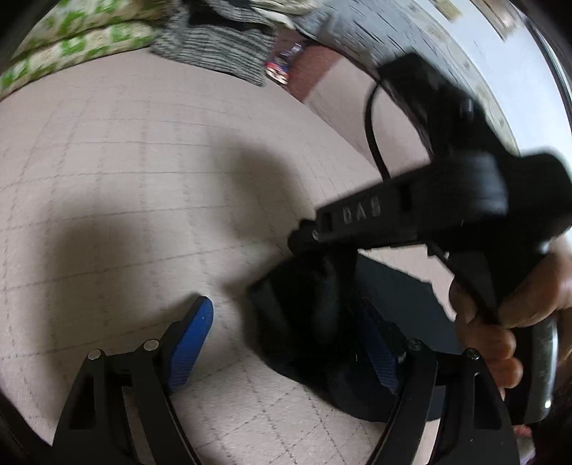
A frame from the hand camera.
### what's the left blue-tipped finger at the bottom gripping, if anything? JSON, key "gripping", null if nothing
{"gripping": null}

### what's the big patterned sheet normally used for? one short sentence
It's normally used to cover a mattress so someone can sleep on it.

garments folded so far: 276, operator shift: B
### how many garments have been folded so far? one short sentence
276 garments have been folded so far.

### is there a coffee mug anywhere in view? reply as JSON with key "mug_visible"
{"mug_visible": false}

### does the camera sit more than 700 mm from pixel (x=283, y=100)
no

